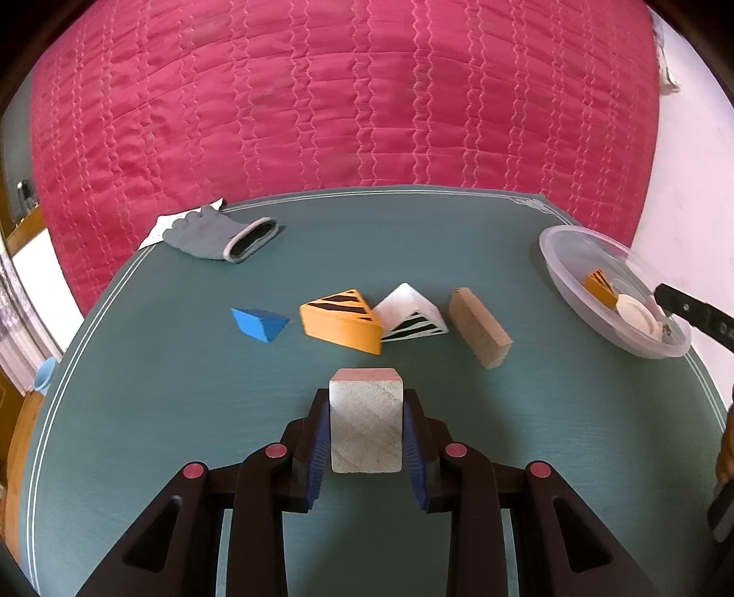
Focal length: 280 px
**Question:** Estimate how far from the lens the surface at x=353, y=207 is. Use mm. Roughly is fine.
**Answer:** 381 mm

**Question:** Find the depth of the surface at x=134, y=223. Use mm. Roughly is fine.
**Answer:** 395 mm

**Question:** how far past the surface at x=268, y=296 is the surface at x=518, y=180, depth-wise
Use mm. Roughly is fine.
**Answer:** 226 mm

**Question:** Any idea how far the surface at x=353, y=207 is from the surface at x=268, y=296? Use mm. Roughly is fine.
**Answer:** 210 mm

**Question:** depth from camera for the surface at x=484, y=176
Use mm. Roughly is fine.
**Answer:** 462 mm

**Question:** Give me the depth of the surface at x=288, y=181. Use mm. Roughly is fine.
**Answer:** 428 mm

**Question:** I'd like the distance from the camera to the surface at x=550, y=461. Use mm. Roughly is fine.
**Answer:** 129 mm

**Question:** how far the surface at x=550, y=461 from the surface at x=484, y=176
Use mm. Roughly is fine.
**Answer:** 507 mm

